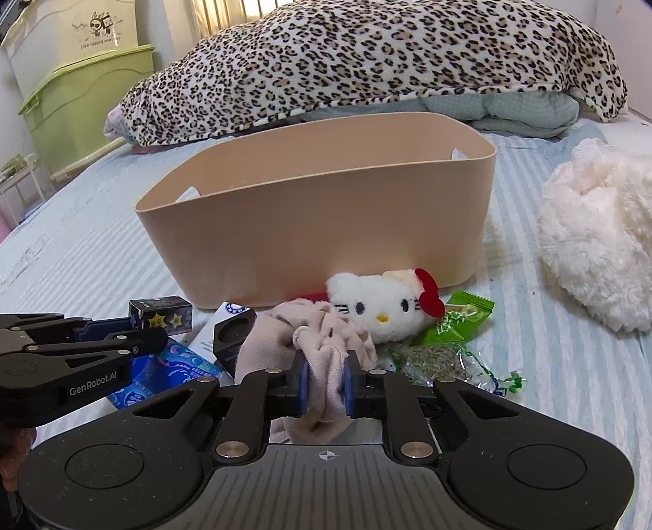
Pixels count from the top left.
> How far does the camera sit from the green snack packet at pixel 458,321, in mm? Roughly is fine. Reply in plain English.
I'd say 209 mm.
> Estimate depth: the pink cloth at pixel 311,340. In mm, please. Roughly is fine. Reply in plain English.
About 132 mm from the camera.
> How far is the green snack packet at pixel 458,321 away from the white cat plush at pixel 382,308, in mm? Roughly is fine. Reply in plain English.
About 60 mm, straight-line.
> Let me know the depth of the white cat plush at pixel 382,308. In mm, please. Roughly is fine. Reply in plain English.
Roughly 203 mm.
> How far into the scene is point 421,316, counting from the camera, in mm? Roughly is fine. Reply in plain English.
Looks like 204 mm.
